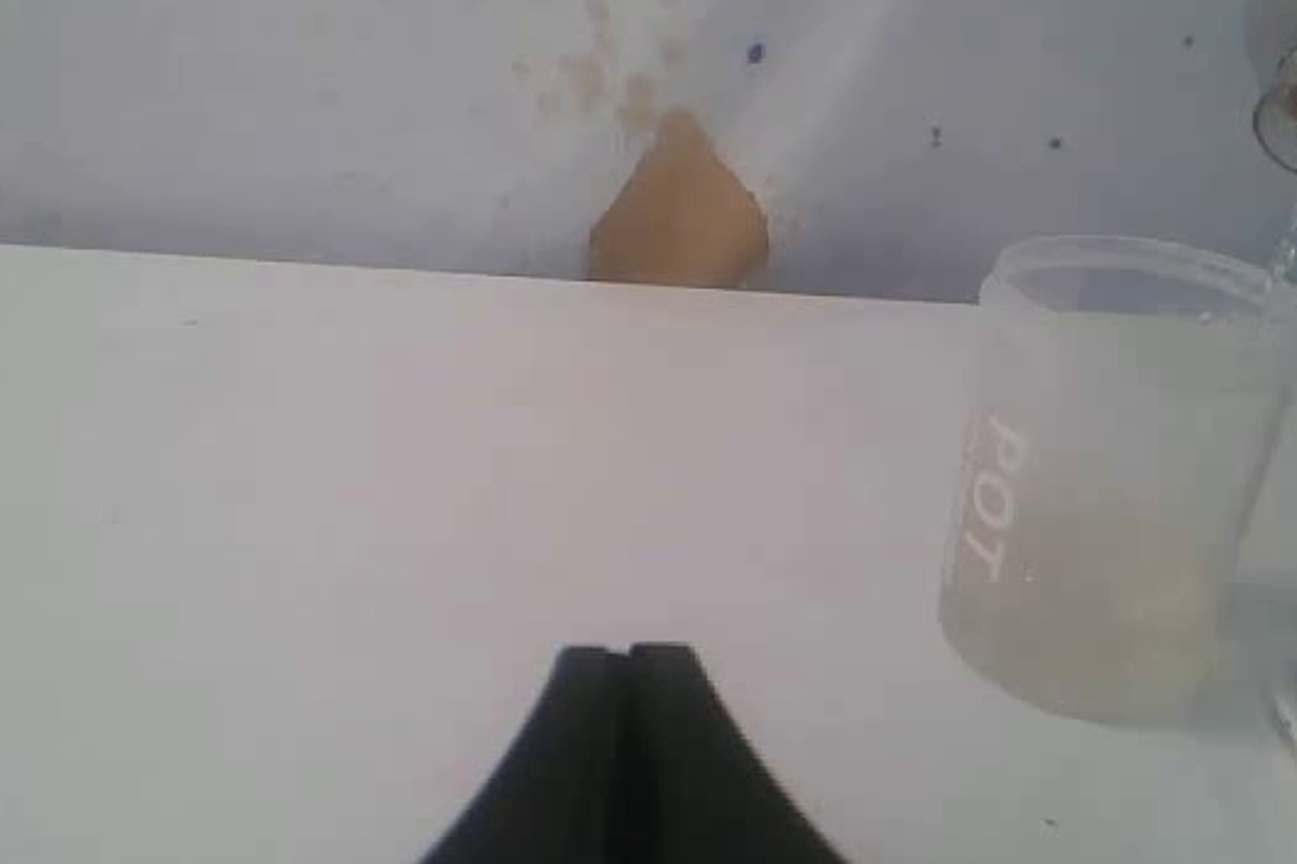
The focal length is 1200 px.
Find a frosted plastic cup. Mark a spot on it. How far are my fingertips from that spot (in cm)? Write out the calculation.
Where the fingertips would meet: pixel (621, 712), depth: about 12.0 cm
Frosted plastic cup: pixel (1144, 361), depth: about 33.2 cm
Forward = object depth - fingertip depth = 33.2 - 12.0 = 21.2 cm
Right of the fingertips: about 14.6 cm
Down from the fingertips: about -4.0 cm
Total distance = sqrt(forward^2 + right^2 + down^2) = sqrt(21.2^2 + 14.6^2 + (-4.0)^2) = 26.0 cm
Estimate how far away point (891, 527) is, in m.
0.479
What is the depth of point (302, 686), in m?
0.387
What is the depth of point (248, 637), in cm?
40.3
